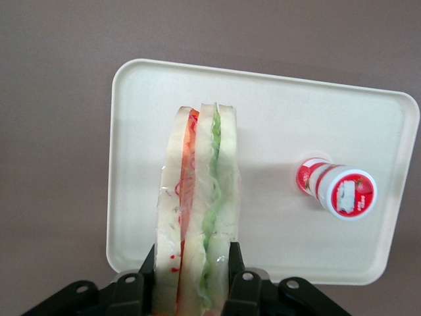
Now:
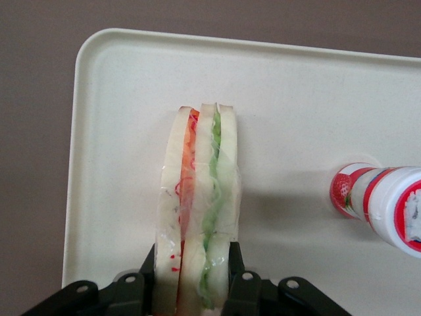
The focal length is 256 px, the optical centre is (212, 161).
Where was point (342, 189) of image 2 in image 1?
[304, 176]
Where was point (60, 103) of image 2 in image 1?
[97, 113]
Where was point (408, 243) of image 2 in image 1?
[338, 212]
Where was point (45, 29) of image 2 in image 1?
[83, 55]
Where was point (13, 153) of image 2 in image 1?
[60, 152]
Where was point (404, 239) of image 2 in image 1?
[336, 210]
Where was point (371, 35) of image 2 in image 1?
[328, 67]
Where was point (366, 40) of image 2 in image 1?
[324, 70]
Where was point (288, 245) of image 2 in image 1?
[267, 215]
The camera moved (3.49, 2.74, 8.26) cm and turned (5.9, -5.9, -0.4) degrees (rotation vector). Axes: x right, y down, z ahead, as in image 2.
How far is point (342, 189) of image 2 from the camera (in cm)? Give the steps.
Match in image 1: (304, 176)
Lens distortion: small
With the camera's turn undone = (304, 176) rotated by (-5.9, 5.9, 0.4) degrees = (336, 205)
Shift in y = 205 - 189 = 16 px
Pixels from centre = 205 - 161 = 44 px
Depth = (focal length * move down - pixels from centre * move ahead) / shift = (256 * 2.74 - 44 * 8.26) / 16 = (701.44 - 363.44) / 16 = 338 / 16 = 21.1 cm
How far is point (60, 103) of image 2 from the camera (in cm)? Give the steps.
Match in image 1: (97, 113)
Lens distortion: small
With the camera's turn undone = (97, 113) rotated by (-5.9, 5.9, 0.4) degrees = (129, 141)
Shift in x = 129 - 60 = 69 px
Pixels from centre = 129 - 212 = -83 px
Depth = (focal length * move right - pixels from centre * move ahead) / shift = (256 * 3.49 - (-83) * 8.26) / 69 = (893.44 - (-685.58)) / 69 = 1579.02 / 69 = 22.9 cm
